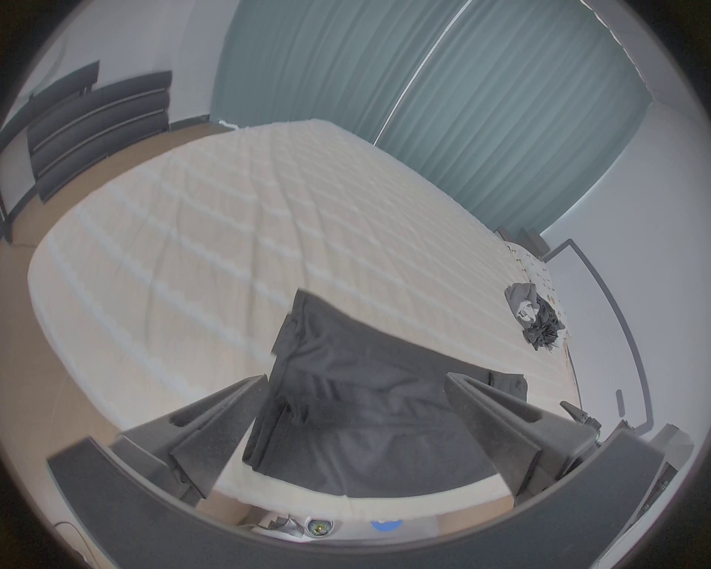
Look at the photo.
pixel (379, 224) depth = 0.472 m.
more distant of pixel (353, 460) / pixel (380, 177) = Pixel (380, 177).
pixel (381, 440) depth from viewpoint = 0.190 m.
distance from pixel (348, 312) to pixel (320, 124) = 1.128 m.
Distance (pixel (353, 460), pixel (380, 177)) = 0.827 m.
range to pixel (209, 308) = 0.196 m.
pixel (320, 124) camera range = 0.880 m.
